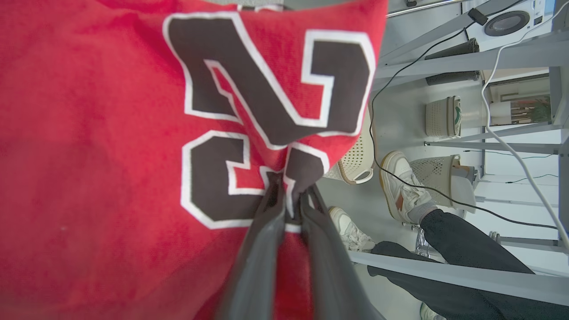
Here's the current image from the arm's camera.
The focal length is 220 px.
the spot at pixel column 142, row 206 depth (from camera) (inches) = 4.1
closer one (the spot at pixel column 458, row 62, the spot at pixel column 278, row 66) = spot at pixel column 278, row 66
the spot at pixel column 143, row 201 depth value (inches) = 4.1
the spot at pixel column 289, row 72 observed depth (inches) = 3.5
